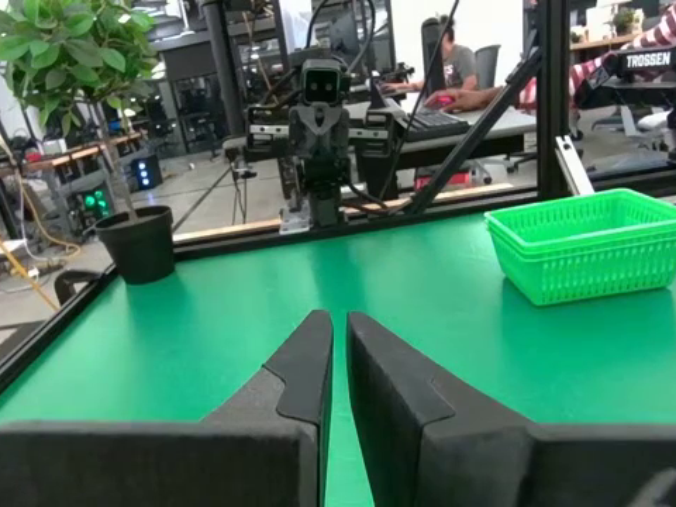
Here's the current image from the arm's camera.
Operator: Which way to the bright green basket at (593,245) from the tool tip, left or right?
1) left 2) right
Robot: 2
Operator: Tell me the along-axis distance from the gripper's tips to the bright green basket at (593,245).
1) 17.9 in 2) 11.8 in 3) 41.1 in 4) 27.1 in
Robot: 2
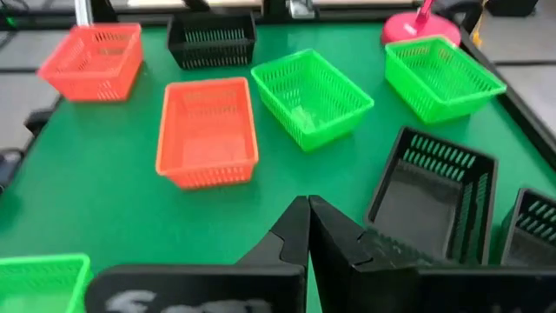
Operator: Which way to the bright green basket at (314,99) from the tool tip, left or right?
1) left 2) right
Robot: 2
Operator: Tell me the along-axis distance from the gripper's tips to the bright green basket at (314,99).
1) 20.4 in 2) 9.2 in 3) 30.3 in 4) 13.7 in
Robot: 4
